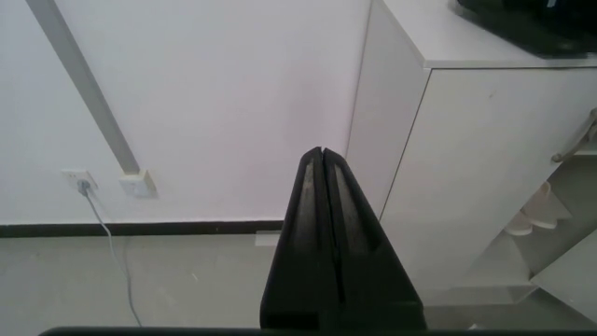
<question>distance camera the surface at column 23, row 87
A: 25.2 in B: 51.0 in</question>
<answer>A</answer>
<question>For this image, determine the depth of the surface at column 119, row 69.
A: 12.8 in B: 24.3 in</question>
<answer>B</answer>
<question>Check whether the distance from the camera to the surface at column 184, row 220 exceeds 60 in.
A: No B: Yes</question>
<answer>A</answer>
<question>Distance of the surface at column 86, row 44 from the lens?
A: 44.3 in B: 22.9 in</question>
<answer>B</answer>
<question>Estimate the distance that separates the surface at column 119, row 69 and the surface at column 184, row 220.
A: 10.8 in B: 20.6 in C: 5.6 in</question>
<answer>B</answer>
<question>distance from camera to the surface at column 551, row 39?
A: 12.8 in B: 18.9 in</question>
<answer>A</answer>
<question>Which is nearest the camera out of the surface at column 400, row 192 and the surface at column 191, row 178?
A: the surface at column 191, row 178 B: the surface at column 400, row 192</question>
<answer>B</answer>
